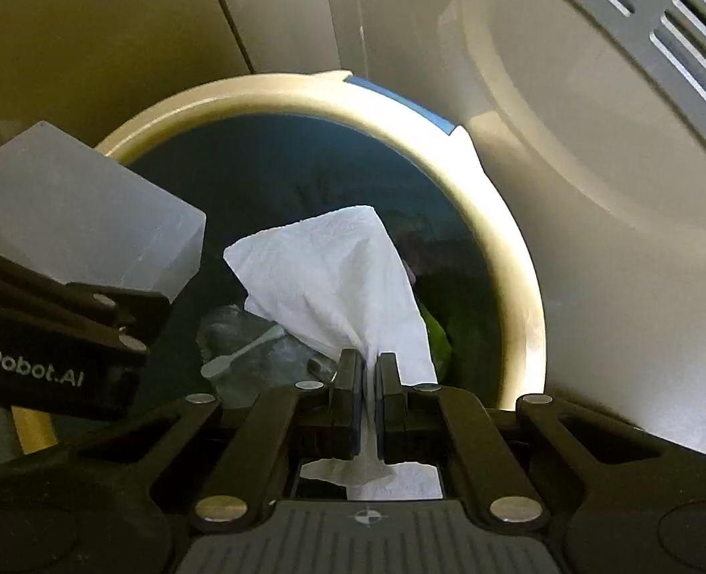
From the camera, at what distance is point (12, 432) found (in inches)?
8.84

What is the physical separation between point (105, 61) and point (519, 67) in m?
0.226

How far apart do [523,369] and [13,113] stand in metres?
0.304

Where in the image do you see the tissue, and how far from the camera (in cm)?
(335, 267), 17.5 cm

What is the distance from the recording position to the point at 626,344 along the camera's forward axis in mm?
230

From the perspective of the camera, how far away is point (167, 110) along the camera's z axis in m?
0.254

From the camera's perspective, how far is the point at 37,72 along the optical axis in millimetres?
219

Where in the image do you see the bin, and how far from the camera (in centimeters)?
(515, 267), 21.8 centimeters

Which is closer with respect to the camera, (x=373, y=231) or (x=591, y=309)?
(x=373, y=231)

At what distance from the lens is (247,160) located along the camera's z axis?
0.985 ft

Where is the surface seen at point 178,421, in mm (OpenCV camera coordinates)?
(-31, 24, 83)

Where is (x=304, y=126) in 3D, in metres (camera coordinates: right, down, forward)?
(-0.027, -0.088, 0.265)

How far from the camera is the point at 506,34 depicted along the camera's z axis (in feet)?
0.541

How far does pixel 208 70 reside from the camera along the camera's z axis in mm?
303

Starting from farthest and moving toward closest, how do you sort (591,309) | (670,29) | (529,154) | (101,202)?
(591,309) > (529,154) > (101,202) > (670,29)

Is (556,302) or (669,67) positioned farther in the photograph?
(556,302)

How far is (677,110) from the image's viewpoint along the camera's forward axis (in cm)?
11.1

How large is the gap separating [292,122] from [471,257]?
12.1 centimetres

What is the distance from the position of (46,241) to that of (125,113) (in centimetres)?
17.3
